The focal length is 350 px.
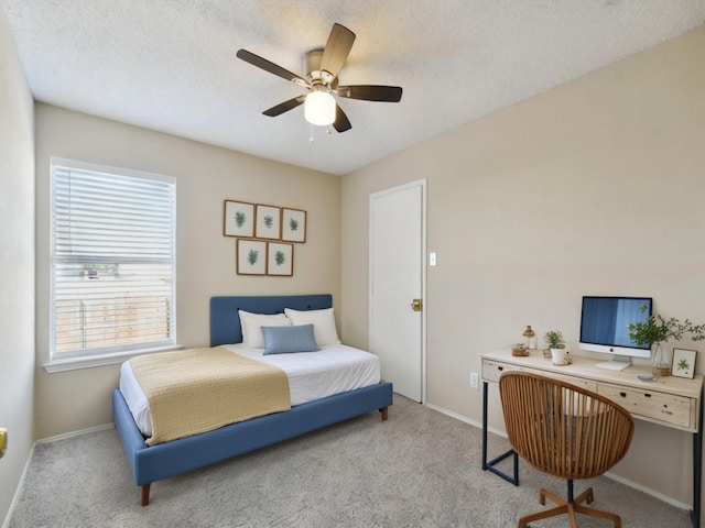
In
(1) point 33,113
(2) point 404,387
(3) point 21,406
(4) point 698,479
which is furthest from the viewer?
(2) point 404,387

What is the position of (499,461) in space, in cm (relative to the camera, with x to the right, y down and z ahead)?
(102, 138, 246)

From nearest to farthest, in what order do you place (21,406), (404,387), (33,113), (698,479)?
(698,479), (21,406), (33,113), (404,387)

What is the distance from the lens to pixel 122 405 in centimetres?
254

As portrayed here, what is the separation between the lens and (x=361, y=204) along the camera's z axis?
4301mm

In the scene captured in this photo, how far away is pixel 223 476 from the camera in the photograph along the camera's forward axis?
7.43 ft

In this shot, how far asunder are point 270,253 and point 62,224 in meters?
1.84

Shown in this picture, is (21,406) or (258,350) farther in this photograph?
(258,350)

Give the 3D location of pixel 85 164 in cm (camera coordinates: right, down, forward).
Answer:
(-222, -83, 294)

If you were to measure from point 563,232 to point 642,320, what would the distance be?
2.42 ft

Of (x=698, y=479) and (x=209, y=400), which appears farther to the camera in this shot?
(x=209, y=400)

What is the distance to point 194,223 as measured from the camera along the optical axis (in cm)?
351

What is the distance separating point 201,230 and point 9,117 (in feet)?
5.78

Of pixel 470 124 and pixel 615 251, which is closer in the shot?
pixel 615 251

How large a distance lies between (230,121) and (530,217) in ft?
8.54

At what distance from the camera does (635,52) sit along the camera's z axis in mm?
2154

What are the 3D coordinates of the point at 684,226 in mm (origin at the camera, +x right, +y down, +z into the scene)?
(1884, -216, 2002)

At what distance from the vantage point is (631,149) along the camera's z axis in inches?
86.8

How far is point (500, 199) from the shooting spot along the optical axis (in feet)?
9.50

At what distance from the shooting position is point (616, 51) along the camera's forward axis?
2.14 m

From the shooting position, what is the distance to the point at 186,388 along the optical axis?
2.21m

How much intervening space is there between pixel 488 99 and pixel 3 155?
3.03 metres

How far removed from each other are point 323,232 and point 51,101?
2.76m
